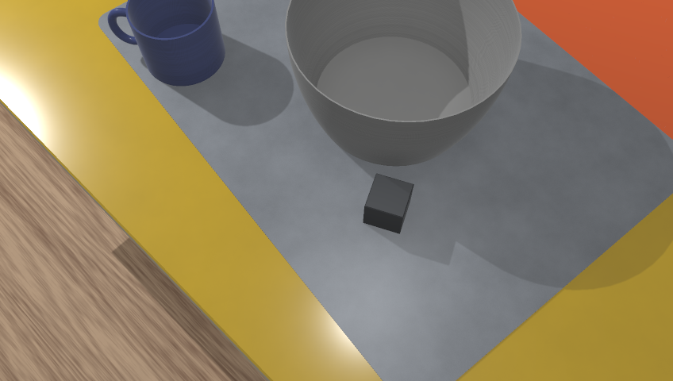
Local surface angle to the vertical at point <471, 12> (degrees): 12
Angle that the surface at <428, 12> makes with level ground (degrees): 75
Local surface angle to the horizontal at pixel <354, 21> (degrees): 73
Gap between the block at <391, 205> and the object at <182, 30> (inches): 10
